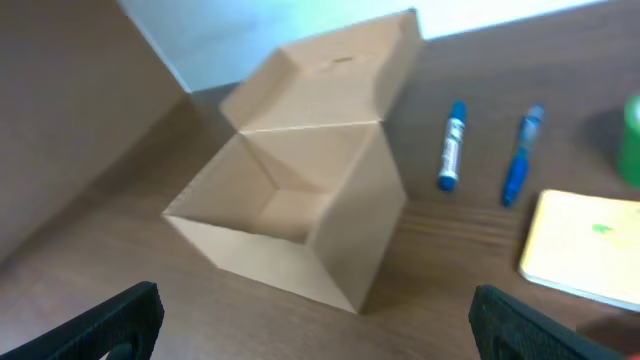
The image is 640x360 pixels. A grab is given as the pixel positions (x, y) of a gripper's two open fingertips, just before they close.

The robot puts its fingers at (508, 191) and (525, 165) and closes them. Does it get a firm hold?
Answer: No

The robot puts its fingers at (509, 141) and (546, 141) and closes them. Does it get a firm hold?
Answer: Yes

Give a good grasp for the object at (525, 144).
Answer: [[507, 152], [543, 153]]

